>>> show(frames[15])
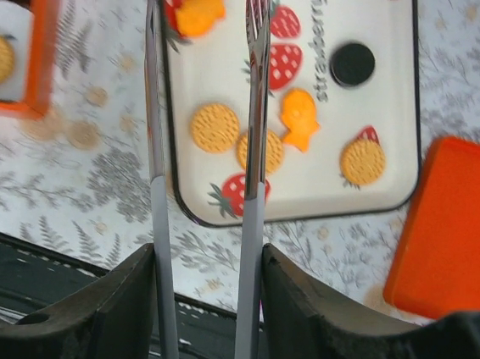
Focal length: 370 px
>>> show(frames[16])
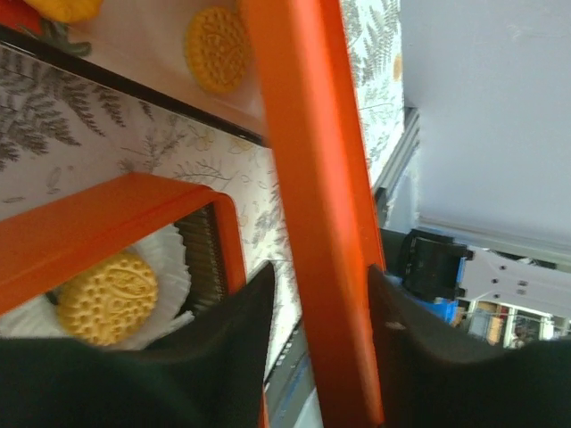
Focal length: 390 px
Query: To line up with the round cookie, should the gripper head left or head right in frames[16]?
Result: left
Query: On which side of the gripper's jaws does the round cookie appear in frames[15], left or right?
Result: right
